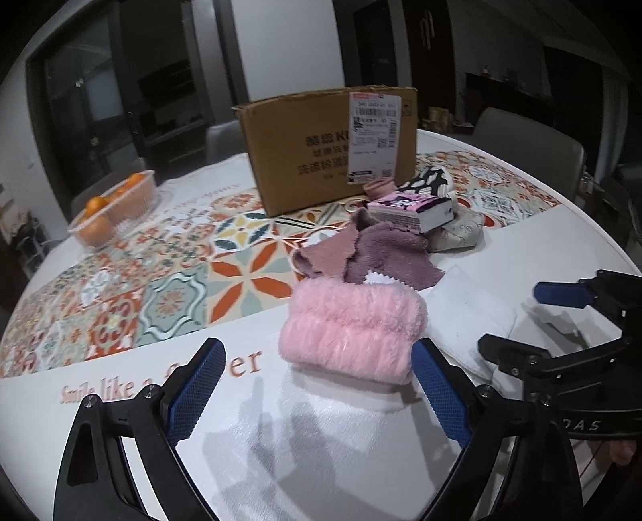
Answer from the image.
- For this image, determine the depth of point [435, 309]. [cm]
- 17.0 centimeters
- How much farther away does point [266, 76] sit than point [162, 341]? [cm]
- 86.6 centimeters
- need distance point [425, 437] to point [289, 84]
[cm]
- 158.6 centimeters
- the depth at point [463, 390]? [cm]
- 6.9 centimeters
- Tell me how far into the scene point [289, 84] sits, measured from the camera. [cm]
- 112.8 centimeters
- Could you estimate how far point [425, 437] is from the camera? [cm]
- 11.5 centimeters
